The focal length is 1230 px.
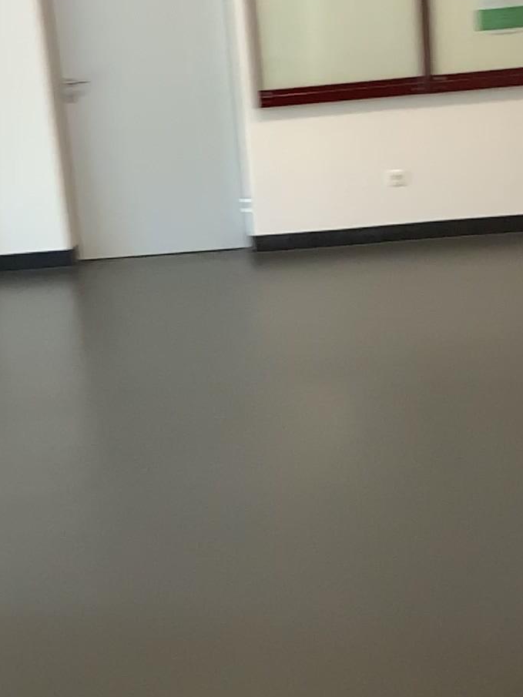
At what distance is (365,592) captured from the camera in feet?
10.4

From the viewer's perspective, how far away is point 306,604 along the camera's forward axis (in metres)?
3.14

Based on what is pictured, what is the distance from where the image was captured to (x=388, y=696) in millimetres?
2750

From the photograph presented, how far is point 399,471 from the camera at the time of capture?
3.84 meters

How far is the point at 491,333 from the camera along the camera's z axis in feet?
16.5

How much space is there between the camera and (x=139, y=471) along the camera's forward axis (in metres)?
4.00

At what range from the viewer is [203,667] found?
2.91 meters
